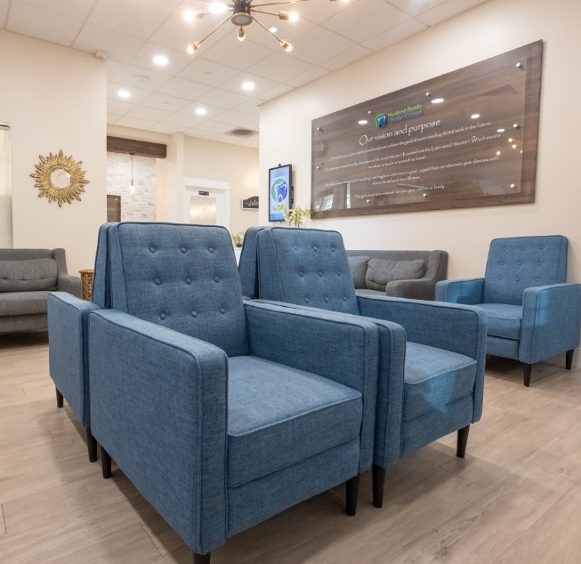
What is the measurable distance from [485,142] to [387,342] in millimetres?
3016

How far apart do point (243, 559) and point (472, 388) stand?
107 cm

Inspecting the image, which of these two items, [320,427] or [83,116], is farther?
[83,116]

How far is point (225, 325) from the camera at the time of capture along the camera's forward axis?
173 cm

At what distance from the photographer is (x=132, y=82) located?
17.9 ft

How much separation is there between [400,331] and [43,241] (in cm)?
450

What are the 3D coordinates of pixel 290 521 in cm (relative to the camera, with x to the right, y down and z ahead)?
(0, 77, 134)

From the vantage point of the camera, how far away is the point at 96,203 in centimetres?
487

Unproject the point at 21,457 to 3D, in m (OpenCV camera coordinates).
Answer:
(-1.11, 0.72, 1.72)

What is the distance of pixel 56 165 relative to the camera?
4578 mm

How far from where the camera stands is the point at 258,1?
147 inches

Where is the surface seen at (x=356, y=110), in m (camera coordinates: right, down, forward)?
(0.75, -1.96, 4.77)

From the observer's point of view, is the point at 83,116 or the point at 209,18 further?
the point at 83,116

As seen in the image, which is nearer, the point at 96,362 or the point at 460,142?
the point at 96,362

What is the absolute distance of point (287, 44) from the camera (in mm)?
3275

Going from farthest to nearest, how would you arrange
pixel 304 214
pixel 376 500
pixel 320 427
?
pixel 304 214 > pixel 376 500 > pixel 320 427

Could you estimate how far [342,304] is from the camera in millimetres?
2078

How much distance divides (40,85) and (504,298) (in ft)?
16.5

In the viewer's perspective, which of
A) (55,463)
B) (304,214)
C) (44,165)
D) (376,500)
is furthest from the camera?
(304,214)

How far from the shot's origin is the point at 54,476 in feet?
5.20

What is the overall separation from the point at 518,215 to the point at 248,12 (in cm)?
261

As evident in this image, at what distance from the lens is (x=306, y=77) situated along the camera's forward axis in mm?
5238

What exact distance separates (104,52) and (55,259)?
2.38 meters
